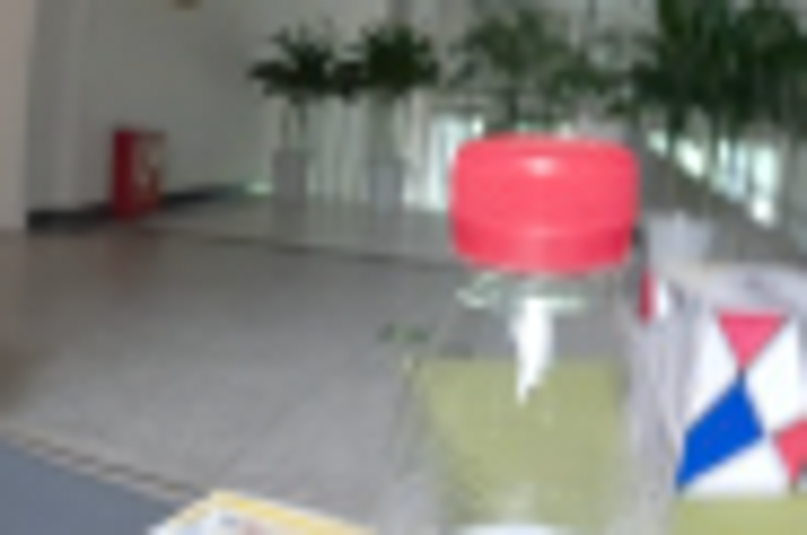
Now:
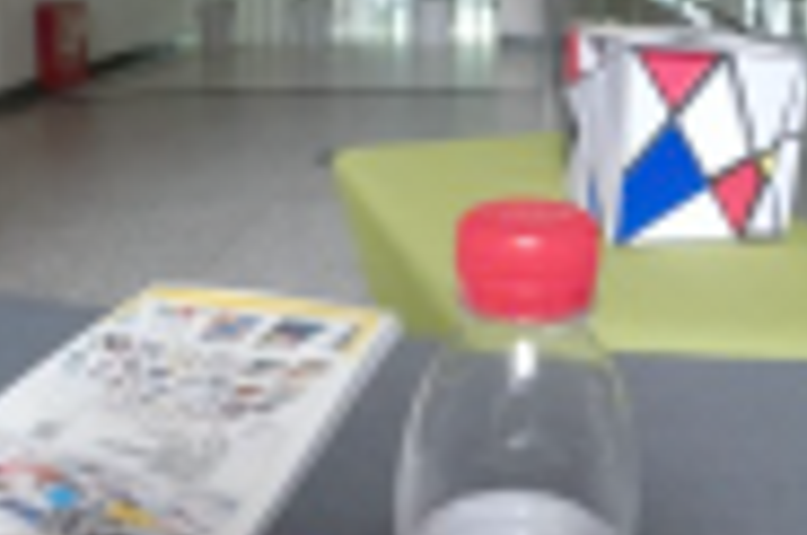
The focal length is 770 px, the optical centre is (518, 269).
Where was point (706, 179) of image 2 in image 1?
[767, 432]
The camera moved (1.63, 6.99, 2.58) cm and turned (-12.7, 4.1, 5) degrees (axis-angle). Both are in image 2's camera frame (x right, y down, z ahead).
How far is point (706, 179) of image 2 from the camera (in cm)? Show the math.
In image 1: (767, 432)
Lens distortion: too large to triangulate
Depth by eye ≈ 77.4 cm
